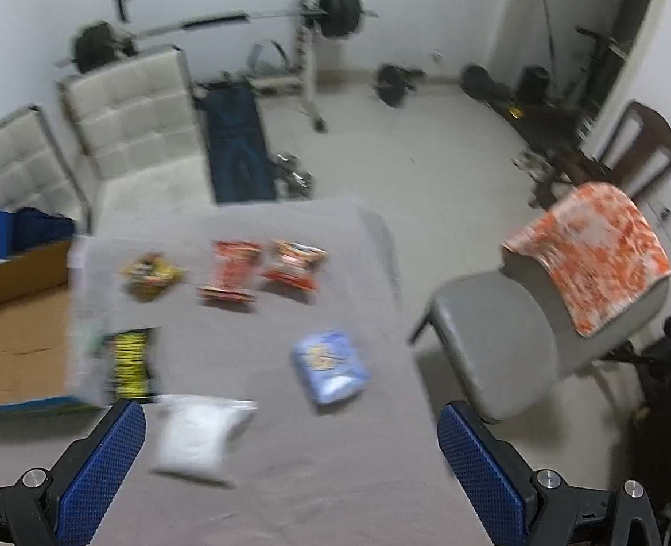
<question>From where this photo was taken, how far away is point x=10, y=448? (Unit: m) Leave out the unit.</question>
<answer>0.327</answer>
<question>What depth would a depth sensor at the camera report for point x=221, y=103? (Unit: m) Leave out the unit.</question>
<answer>1.682</answer>
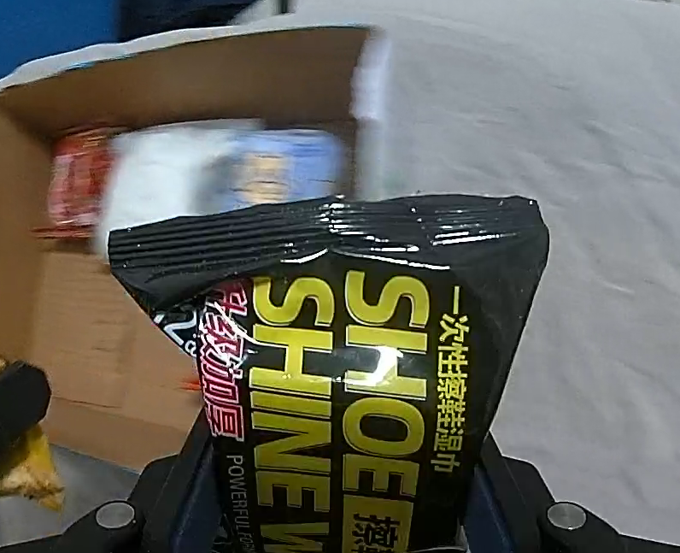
<question>From where this photo was taken, how far away is point x=301, y=123? (Unit: m) Leave out the unit.</question>
<answer>0.376</answer>
<question>What depth would a depth sensor at the camera report for point x=356, y=344? (Unit: m) Leave out the unit.</question>
<answer>0.083</answer>
